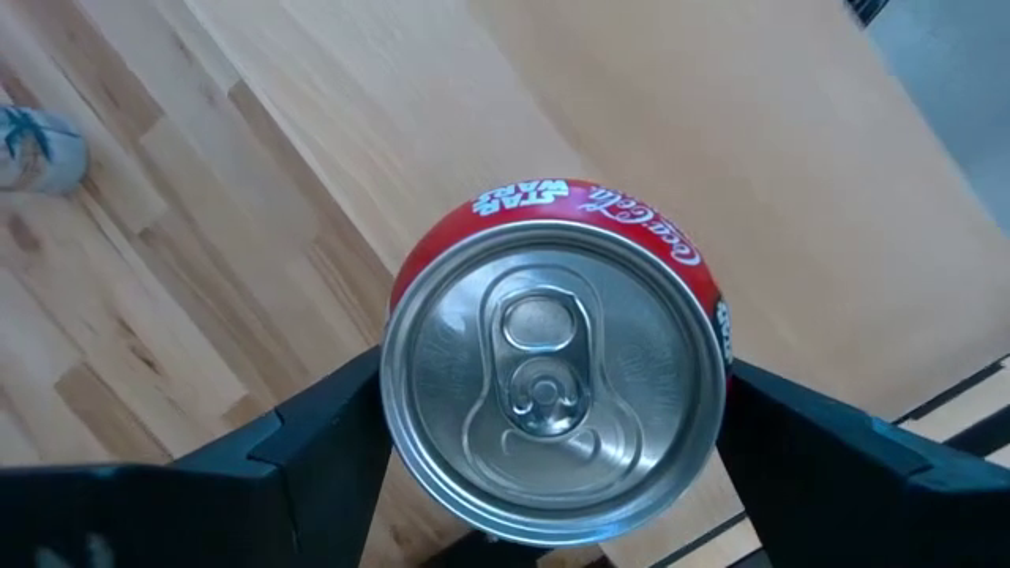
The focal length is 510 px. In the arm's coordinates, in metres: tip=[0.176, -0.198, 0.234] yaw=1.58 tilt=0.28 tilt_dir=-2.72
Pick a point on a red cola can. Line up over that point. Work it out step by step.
Red cola can: pixel (551, 371)
Where the gripper would land: (564, 370)
Offset right in the picture ≈ -0.002 m
Offset up in the picture ≈ 0.007 m
Picture right, in the arm's axes = (cos(yaw), sin(yaw)) = (cos(1.58), sin(1.58)) = (-0.009, 1.000)
Picture up, in the arm's axes = (-sin(yaw), cos(yaw)) = (-1.000, -0.009)
Move = offset right * picture right + offset up * picture up = -0.002 * (-0.009, 1.000) + 0.007 * (-1.000, -0.009) = (-0.007, -0.002) m
Goal = tip + move = (0.176, -0.198) + (-0.007, -0.002) = (0.169, -0.200) m
Distance to move = sqrt((-0.007)^2 + (-0.002)^2) = 0.007 m
Lined up before moving (within 0.02 m)? 0.007 < 0.02, so yes
